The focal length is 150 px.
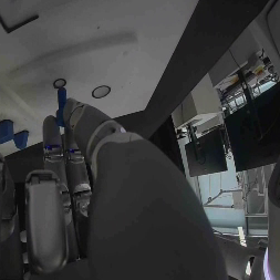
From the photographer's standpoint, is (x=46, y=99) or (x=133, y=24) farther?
(x=46, y=99)

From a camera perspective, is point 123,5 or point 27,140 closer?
point 123,5

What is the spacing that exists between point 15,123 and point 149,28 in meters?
0.162

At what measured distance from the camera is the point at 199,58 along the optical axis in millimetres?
187

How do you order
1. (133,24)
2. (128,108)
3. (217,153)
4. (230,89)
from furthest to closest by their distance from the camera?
(217,153)
(230,89)
(128,108)
(133,24)

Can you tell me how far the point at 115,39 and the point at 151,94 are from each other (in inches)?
5.13

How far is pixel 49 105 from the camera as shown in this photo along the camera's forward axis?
0.142 metres

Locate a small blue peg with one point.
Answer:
[62,104]

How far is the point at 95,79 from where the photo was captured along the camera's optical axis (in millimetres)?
140

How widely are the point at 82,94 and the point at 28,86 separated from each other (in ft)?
0.196

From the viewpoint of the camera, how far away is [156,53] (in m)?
0.150

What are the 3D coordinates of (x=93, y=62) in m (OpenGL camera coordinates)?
(-0.037, 0.054, -0.118)

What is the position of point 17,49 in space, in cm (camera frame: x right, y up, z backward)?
(-7.9, 5.5, -7.4)

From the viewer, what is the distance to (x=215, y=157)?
60.58 inches

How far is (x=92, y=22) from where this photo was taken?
3.55 inches

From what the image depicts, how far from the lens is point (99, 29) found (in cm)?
9.8

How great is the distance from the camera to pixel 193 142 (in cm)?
169.1

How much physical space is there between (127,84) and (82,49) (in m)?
0.082
